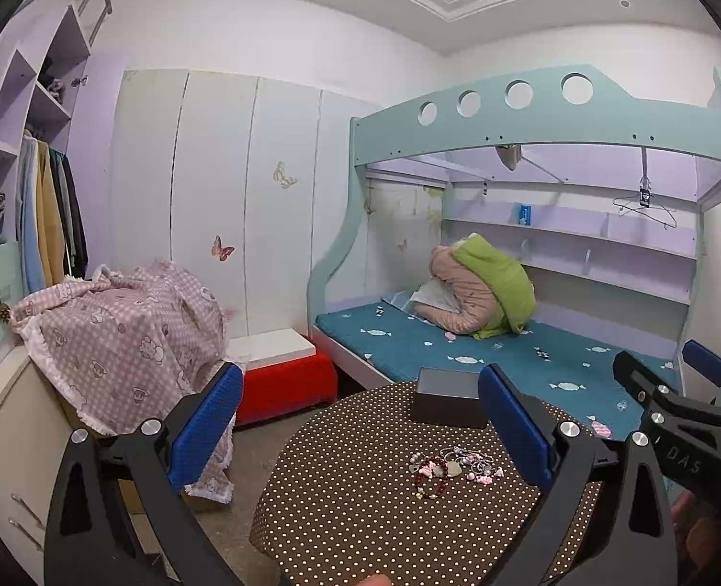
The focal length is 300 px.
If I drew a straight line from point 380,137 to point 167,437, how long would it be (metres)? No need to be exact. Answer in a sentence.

From point 380,137 to point 167,437 it is 1.6 metres.

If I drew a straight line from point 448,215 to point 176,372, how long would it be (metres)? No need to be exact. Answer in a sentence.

From point 448,215 to point 176,372 it is 2.1 metres.

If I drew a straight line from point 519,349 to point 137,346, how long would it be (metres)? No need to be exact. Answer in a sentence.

From point 519,349 to point 137,346 it is 1.6 metres.

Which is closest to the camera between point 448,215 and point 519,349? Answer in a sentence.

Between point 448,215 and point 519,349, the one closer to the camera is point 519,349.

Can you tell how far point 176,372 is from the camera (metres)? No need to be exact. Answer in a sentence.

The depth at point 176,372 is 0.7 metres.

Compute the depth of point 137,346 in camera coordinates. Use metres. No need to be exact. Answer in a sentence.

The photo places point 137,346 at a depth of 0.6 metres.

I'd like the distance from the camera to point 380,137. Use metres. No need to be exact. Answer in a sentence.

From where the picture was taken, point 380,137 is about 1.4 metres away.

